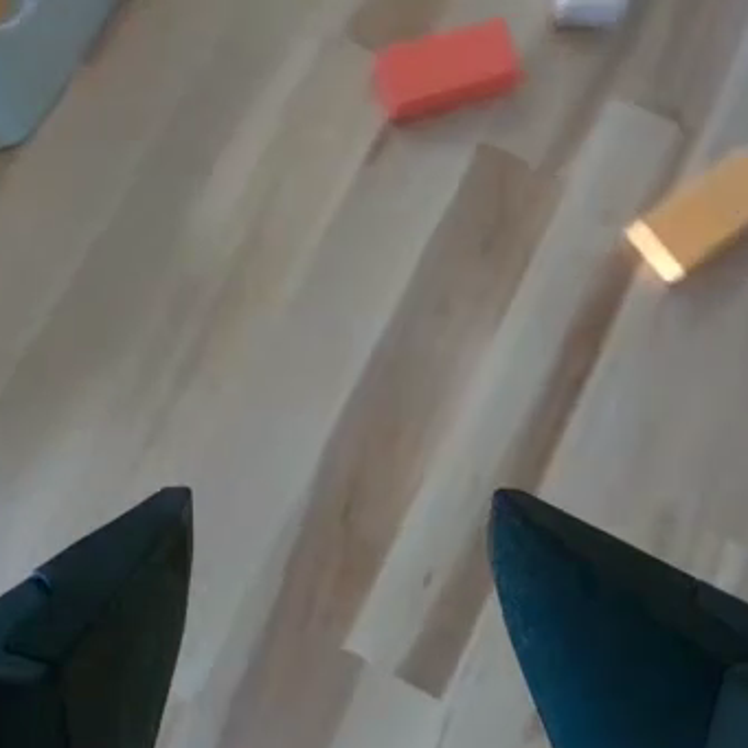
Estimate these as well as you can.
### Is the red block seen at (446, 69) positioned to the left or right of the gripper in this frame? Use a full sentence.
From the hand's current position, the red block seen at (446, 69) is to the right.

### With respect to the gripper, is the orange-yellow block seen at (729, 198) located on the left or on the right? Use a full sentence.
Relative to my fingers, the orange-yellow block seen at (729, 198) is on my right.

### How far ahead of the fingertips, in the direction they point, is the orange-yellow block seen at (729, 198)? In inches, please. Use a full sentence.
The gripper's remaining advance to be level with the orange-yellow block seen at (729, 198) is 8.5 in.

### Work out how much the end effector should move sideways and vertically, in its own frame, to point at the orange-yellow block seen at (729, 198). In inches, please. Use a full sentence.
To line the gripper up with the orange-yellow block seen at (729, 198) in its own frame, it should move 7.0 in to the right and 1.3 in up.

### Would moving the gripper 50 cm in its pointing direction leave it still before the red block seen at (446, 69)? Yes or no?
No.

